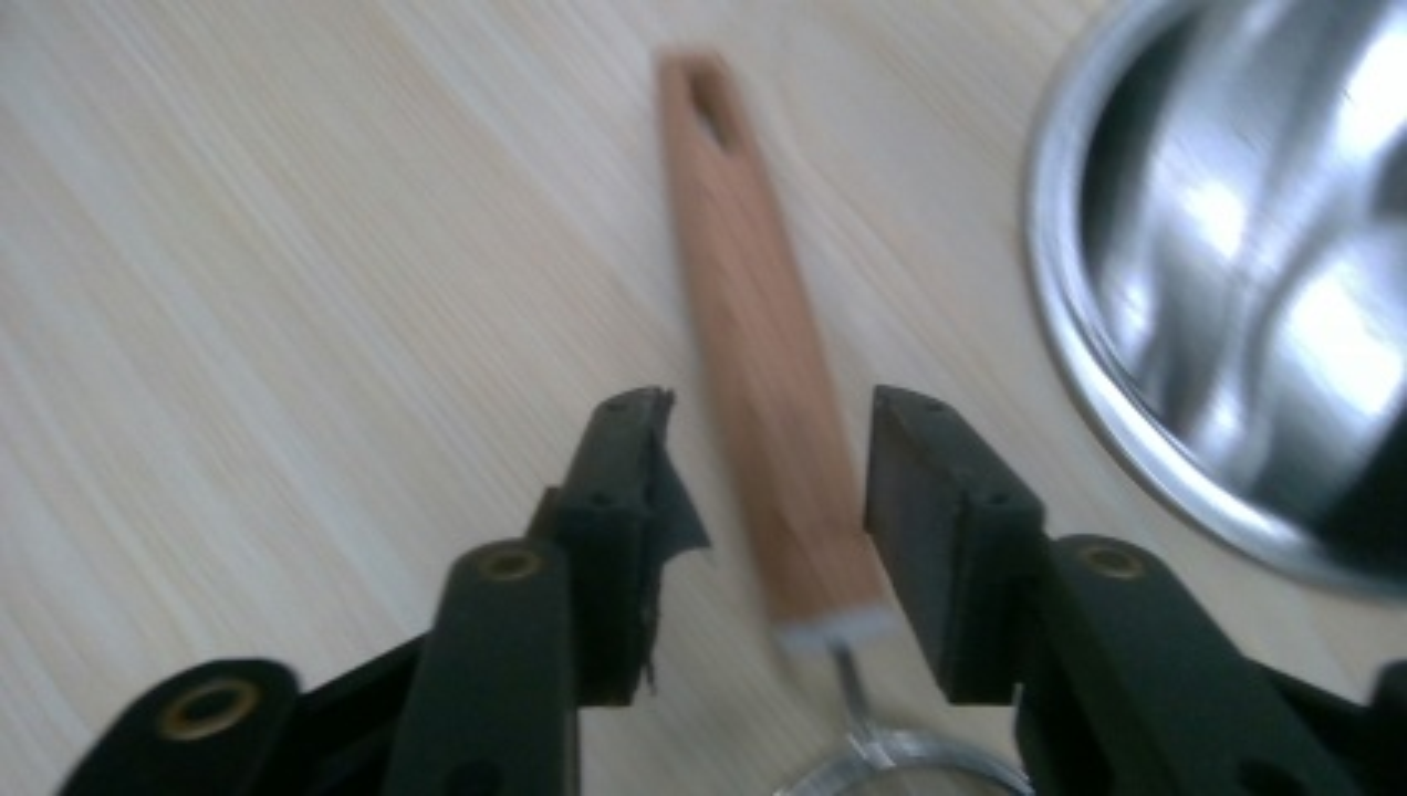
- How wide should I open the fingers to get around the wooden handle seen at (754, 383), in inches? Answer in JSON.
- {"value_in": 0.9}
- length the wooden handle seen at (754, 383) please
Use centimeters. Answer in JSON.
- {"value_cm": 12.1}
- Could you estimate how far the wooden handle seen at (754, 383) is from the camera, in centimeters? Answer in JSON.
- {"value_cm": 14.5}
